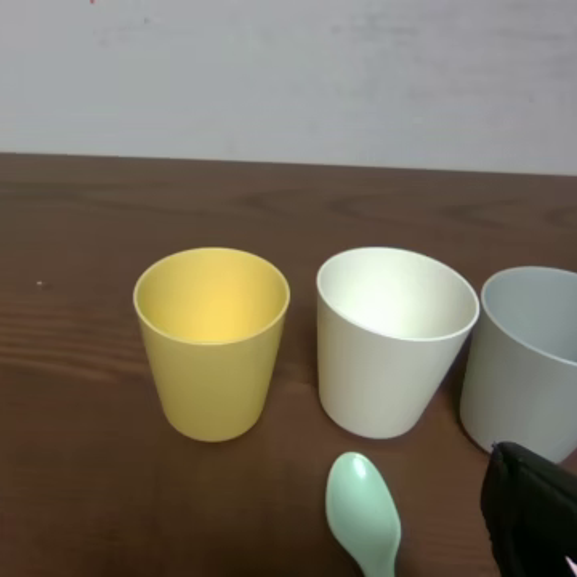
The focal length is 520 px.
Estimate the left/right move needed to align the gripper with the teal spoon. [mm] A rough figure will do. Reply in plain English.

The left/right displacement of the teal spoon relative to the tool tip is 64 mm to the right.

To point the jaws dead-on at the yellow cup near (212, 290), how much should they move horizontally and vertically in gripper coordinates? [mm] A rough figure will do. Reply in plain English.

In the tool frame, pointing the fingers straight at the yellow cup near (212, 290) calls for a shift of 7 mm to the left and 57 mm down.

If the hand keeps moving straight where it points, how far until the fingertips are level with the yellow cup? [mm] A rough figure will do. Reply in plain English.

Moving straight along its axis, the tool tip reaches the level of the yellow cup after 192 mm.

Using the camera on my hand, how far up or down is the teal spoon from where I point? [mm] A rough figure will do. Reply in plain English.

The up/down move of the end effector in its own frame that lines it up with the teal spoon is 125 mm down.

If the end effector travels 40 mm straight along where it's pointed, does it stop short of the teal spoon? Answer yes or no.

yes

